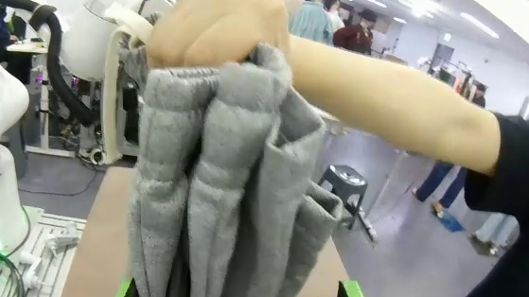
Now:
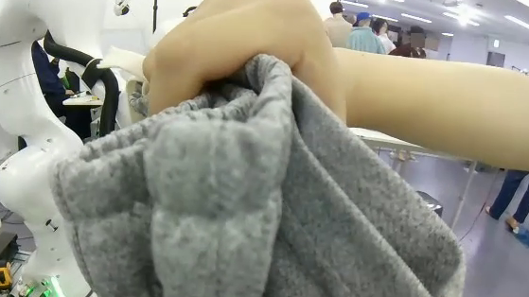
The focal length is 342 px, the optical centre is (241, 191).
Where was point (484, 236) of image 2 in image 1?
[407, 216]
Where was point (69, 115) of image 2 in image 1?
[11, 61]
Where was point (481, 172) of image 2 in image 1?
[412, 156]
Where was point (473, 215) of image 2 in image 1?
[398, 194]
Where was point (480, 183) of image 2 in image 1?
[410, 165]
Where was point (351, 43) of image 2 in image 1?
[300, 17]
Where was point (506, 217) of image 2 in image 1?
[432, 200]
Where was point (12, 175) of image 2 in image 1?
out of view
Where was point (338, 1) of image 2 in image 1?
out of view
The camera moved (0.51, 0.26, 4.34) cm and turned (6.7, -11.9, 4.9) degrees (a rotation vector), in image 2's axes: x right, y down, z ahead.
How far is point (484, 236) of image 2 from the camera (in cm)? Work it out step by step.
Match in image 1: (407, 216)
Lens distortion: too large to triangulate
Depth by eye ~ 241.7 cm
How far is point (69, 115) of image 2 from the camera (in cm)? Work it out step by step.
Match in image 1: (11, 61)
Lens distortion: too large to triangulate
Depth by eye ~ 256.6 cm
